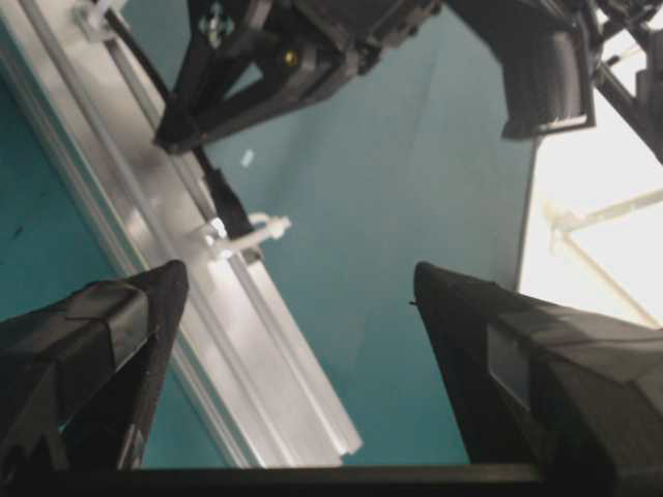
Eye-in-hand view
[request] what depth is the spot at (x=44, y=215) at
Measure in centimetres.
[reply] Approx. 30.5 cm
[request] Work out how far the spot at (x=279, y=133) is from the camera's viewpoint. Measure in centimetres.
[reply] Approx. 41.7 cm
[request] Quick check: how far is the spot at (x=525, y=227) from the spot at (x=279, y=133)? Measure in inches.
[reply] Approx. 10.7 in
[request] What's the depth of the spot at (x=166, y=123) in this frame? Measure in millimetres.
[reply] Approx. 293 mm
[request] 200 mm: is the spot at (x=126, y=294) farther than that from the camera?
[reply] No
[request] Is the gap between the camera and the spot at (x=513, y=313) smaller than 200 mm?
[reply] Yes
